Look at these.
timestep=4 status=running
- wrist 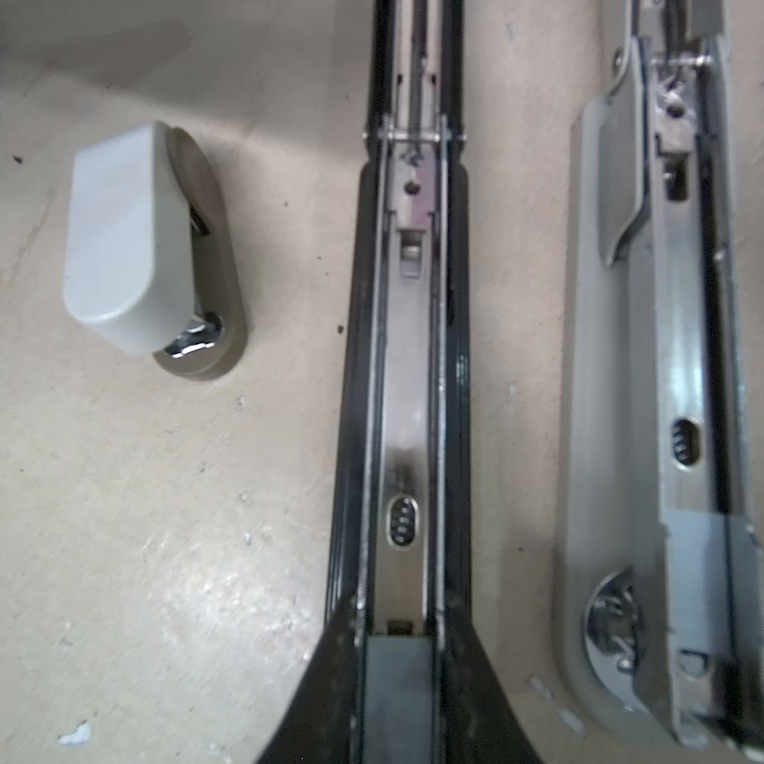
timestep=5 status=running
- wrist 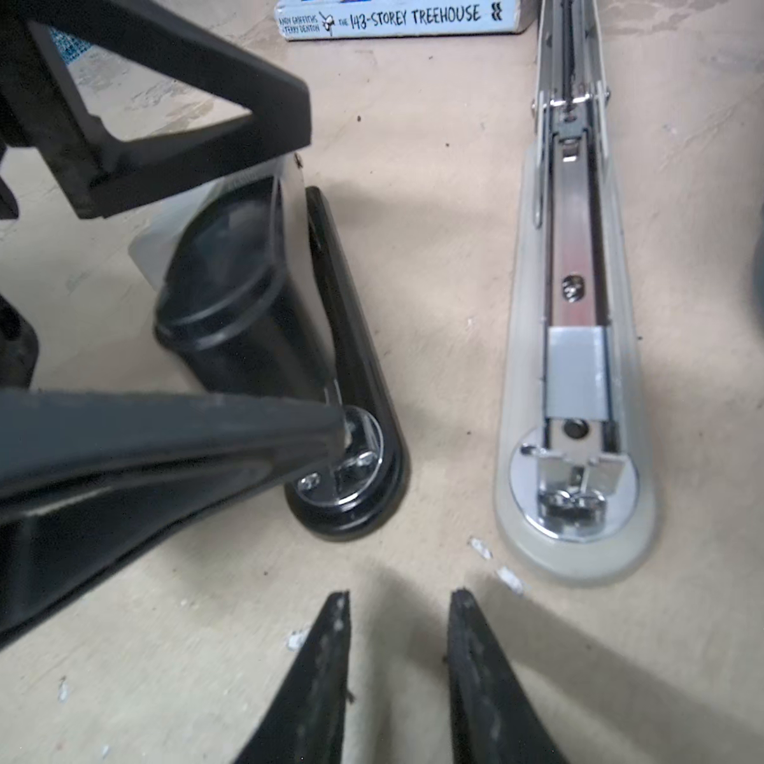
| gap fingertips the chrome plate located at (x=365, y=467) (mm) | 37 |
